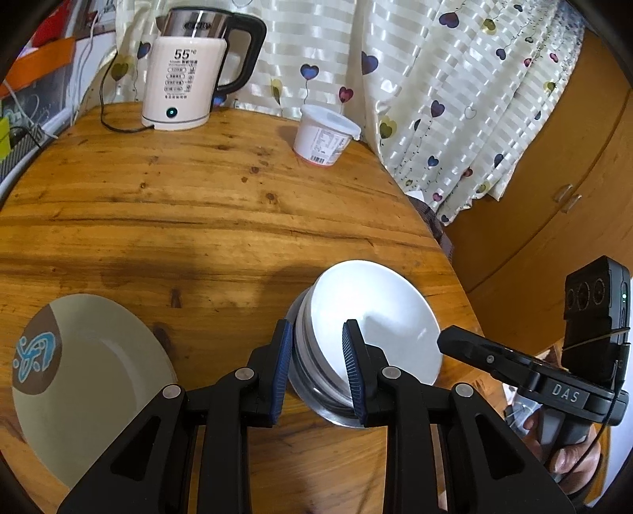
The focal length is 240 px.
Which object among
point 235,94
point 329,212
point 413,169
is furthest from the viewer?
point 413,169

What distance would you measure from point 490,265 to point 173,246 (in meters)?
1.081

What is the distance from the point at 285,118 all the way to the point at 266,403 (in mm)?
639

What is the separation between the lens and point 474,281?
0.906 meters

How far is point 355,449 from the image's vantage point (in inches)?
6.47

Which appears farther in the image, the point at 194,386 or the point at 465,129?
the point at 465,129

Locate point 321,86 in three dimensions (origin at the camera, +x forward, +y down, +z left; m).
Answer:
(0.515, -0.470, -0.019)

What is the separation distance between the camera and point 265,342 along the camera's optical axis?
198 millimetres

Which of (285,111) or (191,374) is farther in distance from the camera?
(285,111)

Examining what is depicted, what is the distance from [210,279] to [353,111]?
0.615 metres

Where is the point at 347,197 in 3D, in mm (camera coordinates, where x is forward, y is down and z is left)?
(395, -113, -55)

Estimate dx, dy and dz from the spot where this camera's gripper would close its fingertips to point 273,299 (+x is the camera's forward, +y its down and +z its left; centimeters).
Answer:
(9.7, -0.2, 3.9)

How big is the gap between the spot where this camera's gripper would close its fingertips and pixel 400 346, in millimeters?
83

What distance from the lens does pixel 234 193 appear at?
29.4 cm

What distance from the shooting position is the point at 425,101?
516 mm

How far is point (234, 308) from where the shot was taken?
0.677 ft

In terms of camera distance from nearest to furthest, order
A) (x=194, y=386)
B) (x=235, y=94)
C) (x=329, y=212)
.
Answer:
(x=194, y=386) → (x=329, y=212) → (x=235, y=94)

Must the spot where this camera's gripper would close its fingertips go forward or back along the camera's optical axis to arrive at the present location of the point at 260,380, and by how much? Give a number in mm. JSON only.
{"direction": "back", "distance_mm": 52}

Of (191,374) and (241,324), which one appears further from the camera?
(241,324)

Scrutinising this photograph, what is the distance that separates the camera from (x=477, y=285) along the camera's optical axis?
0.892 m

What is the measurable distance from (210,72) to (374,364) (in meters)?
0.473

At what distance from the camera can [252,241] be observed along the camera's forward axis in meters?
0.259

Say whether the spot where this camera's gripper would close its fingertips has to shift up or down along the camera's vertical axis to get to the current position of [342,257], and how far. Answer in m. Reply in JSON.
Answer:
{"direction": "up", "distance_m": 0.044}

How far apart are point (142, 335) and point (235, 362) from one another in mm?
79

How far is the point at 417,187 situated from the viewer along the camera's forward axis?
3.058 feet

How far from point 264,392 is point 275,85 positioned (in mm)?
628

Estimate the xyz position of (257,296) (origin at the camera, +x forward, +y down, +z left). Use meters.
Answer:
(0.223, 0.029, 0.054)
